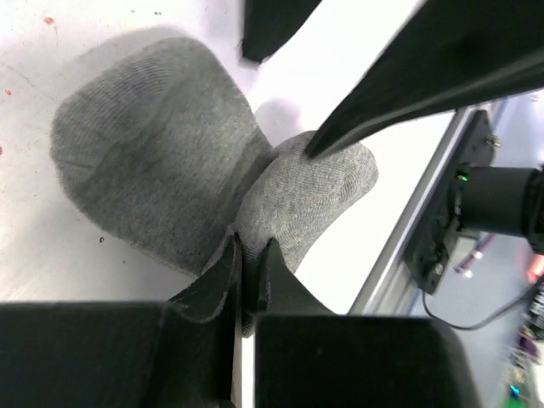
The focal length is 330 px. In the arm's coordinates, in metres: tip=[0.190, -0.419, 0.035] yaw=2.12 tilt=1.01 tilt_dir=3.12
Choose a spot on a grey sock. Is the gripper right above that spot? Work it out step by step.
Grey sock: at (153, 153)
Where the gripper would land: (227, 237)
Offset right in the picture ≈ -0.042 m
Offset up in the picture ≈ 0.039 m
Picture right, in the arm's axes = (cos(yaw), sin(yaw)) = (cos(2.12), sin(2.12)) = (-0.522, 0.853)
Picture up, in the arm's axes = (-sin(yaw), cos(yaw)) = (-0.853, -0.522)
Move = offset right · picture right + offset up · picture up = -0.042 · (-0.522, 0.853) + 0.039 · (-0.853, -0.522) = (-0.011, -0.056) m
Target = tip + move = (0.190, -0.419) + (-0.011, -0.056) = (0.179, -0.475) m
Length of the move = √((-0.011)² + (-0.056)²) = 0.057 m
Lined up (within 0.02 m)? 0.057 ≥ 0.02, so no
